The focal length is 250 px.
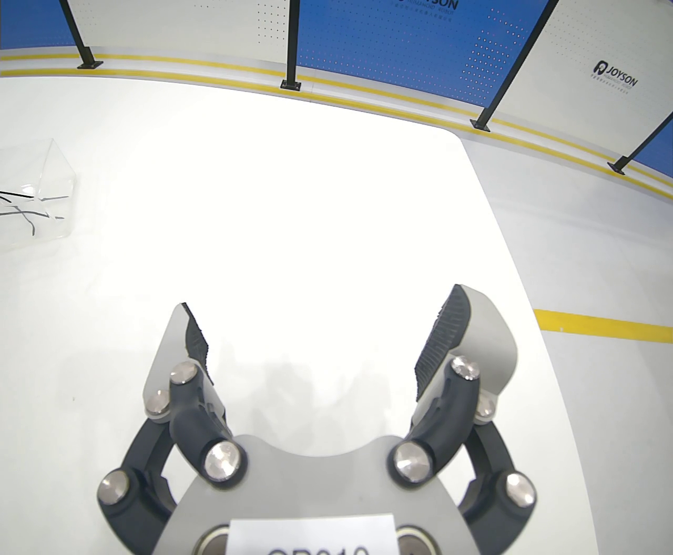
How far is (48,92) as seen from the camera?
0.35 metres

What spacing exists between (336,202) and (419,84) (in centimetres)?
208.2

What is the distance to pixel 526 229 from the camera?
4.551 ft

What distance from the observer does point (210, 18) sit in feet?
4.63

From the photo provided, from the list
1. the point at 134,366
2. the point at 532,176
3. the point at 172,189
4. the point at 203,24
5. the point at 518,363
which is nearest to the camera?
the point at 134,366

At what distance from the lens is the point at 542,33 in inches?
53.62

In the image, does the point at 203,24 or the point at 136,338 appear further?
the point at 203,24

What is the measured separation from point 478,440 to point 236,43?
2.19 metres

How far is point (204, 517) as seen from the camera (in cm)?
5.1

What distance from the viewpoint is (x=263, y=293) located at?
21.9cm

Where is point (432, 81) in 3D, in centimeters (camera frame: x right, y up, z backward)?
(81.5, 141.0, -171.2)

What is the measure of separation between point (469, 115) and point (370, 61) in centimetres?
92.4

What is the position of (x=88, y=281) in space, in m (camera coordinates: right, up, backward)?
(-0.189, -0.003, -0.206)

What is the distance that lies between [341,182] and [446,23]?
1.98m

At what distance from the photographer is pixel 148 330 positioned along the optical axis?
0.19 meters

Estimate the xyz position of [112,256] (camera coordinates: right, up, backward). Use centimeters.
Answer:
(-18.1, 1.9, -22.1)

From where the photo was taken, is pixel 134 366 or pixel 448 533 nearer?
pixel 448 533

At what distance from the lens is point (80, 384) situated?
0.17 m

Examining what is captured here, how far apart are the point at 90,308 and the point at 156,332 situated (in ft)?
0.19

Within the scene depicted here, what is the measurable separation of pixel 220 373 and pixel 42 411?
11.2 cm

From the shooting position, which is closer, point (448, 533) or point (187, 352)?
point (448, 533)

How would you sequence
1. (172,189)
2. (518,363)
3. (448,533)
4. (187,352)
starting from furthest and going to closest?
(172,189) > (518,363) > (187,352) > (448,533)

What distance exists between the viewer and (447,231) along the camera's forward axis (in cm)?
29.0
